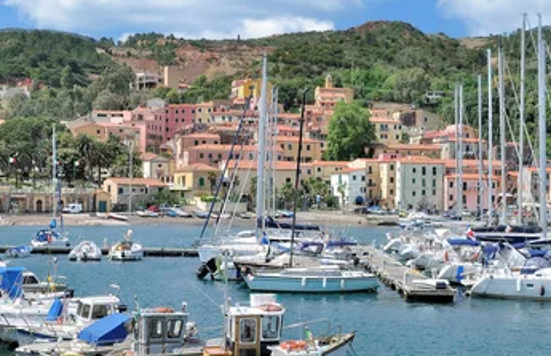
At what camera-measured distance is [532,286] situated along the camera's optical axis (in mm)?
46116

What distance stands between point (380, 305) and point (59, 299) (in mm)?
15968

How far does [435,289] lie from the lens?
154ft

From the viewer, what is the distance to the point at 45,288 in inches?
1628

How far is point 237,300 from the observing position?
4561 cm

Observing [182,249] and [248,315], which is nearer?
[248,315]

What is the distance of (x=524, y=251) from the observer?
50.4 m

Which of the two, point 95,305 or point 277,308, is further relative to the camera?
point 95,305

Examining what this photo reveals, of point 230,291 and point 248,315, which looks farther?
point 230,291

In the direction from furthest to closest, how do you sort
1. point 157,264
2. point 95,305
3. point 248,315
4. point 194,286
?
1. point 157,264
2. point 194,286
3. point 95,305
4. point 248,315

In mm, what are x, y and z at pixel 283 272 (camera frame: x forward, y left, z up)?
(48815, -391, -4574)

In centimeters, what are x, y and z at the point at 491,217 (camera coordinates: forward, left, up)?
(6753, -1462, -271)

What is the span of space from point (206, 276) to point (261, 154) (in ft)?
25.7

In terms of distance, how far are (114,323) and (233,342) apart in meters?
5.41

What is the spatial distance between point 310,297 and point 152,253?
25.1 meters

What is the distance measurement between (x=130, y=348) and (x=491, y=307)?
22262 millimetres

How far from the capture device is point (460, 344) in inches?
1374

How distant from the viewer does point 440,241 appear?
6369 cm

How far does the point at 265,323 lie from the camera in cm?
2512

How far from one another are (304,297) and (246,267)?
429 centimetres

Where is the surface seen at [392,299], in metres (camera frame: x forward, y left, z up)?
(47.49, -5.53, -5.77)

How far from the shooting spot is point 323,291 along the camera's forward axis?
48.1 metres

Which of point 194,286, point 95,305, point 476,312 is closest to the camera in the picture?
point 95,305
